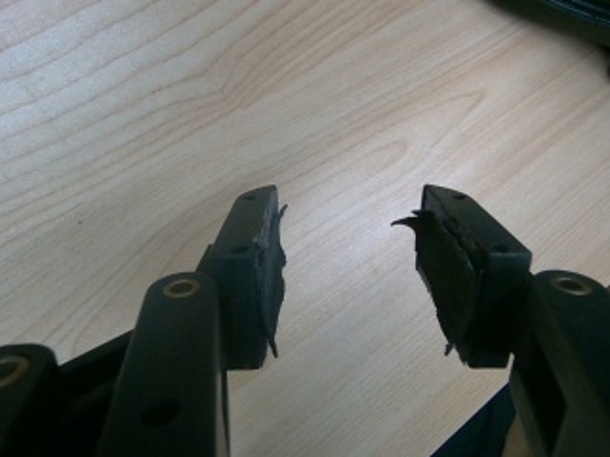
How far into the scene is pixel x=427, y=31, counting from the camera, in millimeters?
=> Roughly 184 mm.
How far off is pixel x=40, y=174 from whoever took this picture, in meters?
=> Roughly 0.145 m.
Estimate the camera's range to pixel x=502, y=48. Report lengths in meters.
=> Roughly 0.195 m.
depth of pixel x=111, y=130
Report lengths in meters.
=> Roughly 0.151 m.
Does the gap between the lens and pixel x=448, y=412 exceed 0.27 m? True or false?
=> False.
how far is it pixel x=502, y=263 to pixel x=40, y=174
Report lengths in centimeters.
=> Roughly 14.8 cm.
